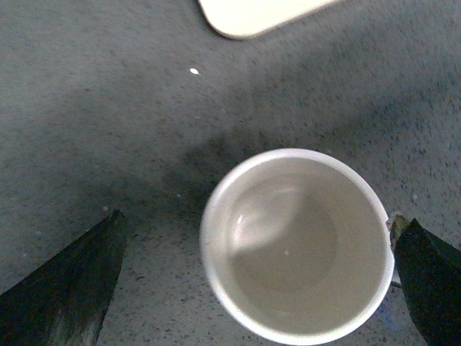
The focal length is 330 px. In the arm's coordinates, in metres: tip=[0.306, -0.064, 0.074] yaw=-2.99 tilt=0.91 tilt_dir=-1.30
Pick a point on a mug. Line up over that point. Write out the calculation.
Mug: pixel (298, 256)
Spot straight below the gripper: (262, 257)
Error right in the image ≈ 0.024 m
Error up in the image ≈ 0.000 m
Image right, in the arm's axes = (cos(yaw), sin(yaw)) = (cos(-2.99), sin(-2.99)) = (-0.989, -0.151)
Image up, in the arm's axes = (-sin(yaw), cos(yaw)) = (0.151, -0.989)
Move = error right × image right + error up × image up = 0.024 × (-0.989, -0.151) + 0.000 × (0.151, -0.989) = (-0.024, -0.004) m
Target = tip + move = (0.306, -0.064) + (-0.024, -0.004) = (0.282, -0.068) m
Length of the move = √((-0.024)² + (-0.004)²) = 0.024 m
Lined up already (within 0.02 m)? 0.024 ≥ 0.02, so no
